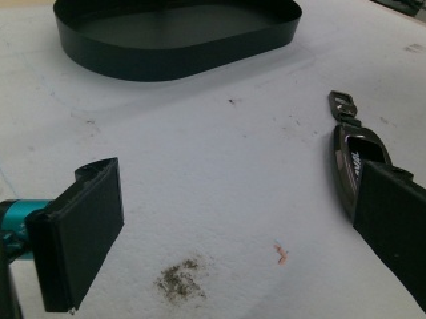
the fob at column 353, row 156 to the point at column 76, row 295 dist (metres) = 0.195
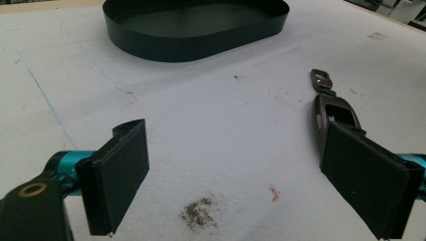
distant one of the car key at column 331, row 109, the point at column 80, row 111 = car key at column 331, row 109
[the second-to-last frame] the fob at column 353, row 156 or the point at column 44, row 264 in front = point at column 44, row 264
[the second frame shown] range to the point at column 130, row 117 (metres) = 0.184
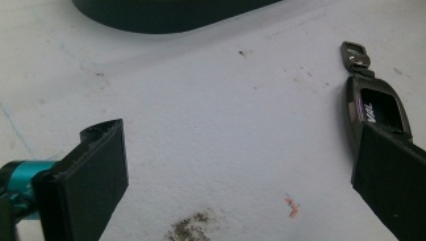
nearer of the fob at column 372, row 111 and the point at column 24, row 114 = point at column 24, row 114
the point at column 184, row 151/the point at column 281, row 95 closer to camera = point at column 184, row 151
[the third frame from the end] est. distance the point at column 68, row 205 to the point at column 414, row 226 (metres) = 0.085
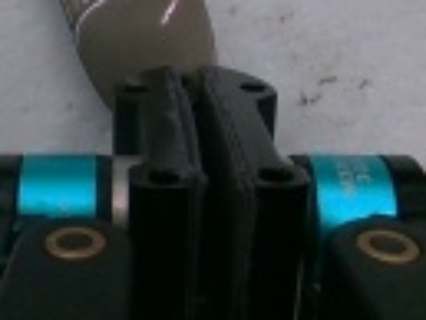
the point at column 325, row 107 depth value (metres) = 0.119
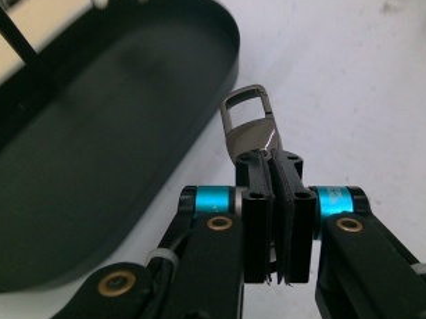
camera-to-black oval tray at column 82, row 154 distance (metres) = 0.257
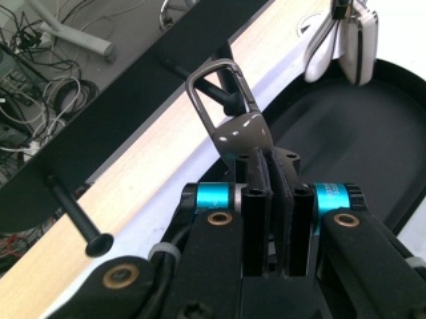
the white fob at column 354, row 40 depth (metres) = 0.200
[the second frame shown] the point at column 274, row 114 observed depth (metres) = 0.214
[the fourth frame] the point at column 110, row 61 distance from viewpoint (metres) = 0.093
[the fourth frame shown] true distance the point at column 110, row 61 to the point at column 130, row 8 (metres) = 0.007
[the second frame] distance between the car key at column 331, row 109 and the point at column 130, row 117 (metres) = 0.186
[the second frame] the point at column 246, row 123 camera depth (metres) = 0.199
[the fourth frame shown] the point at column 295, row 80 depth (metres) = 0.119
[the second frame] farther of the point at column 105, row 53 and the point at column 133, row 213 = point at column 105, row 53
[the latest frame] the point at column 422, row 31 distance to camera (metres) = 0.295
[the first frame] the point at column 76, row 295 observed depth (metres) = 0.070
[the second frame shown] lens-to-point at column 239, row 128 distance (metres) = 0.195
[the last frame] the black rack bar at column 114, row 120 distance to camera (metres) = 0.120
